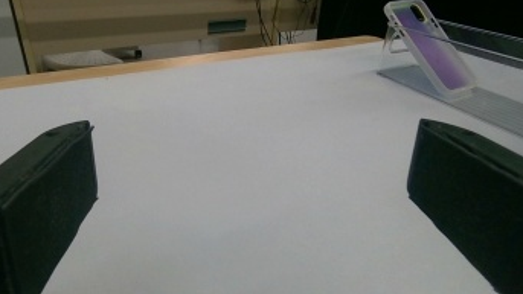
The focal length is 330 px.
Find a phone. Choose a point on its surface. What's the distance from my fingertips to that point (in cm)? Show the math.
Where the fingertips would meet: at (243, 134), depth ~ 11.4 cm
Phone: at (409, 14), depth ~ 45.1 cm
Ahead = object depth - fingertip depth = 45.1 - 11.4 = 33.7 cm
Right of the fingertips ~ 25.7 cm
Down from the fingertips ~ -14.3 cm
Distance = sqrt(ahead**2 + right**2 + down**2) = sqrt(33.7**2 + 25.7**2 + (-14.3)**2) = 44.7 cm
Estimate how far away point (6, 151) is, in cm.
27.5
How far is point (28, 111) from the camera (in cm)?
33.5
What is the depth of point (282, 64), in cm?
49.1
